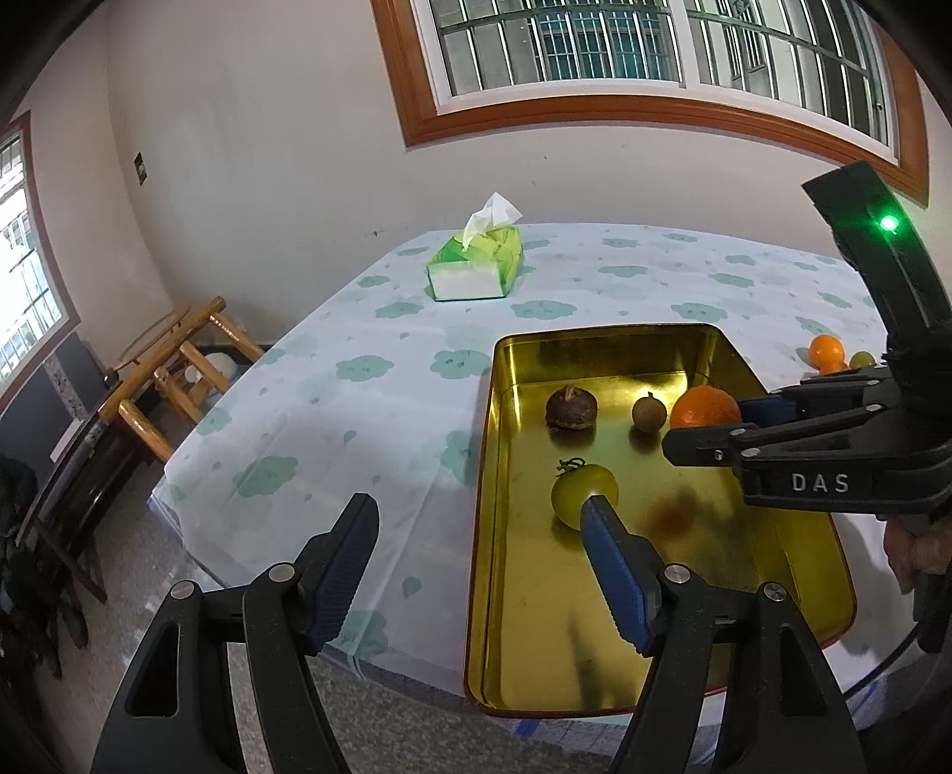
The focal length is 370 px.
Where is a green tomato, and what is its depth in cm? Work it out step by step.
Location: (576, 484)
Opposite edges: (554, 511), (613, 475)
Apparent span = sqrt((613 - 554)^2 + (511 - 475)^2) = 69 px
True span ≈ 3.6 cm
Depth = focal length * true span / apparent span = 370 * 3.6 / 69 = 19.3 cm
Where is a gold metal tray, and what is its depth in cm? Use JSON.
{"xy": [547, 651], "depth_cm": 14.5}
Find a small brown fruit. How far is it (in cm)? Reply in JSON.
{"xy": [649, 415], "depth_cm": 22.3}
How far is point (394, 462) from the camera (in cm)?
25.7
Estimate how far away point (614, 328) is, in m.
0.25
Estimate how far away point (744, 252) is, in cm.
45.9
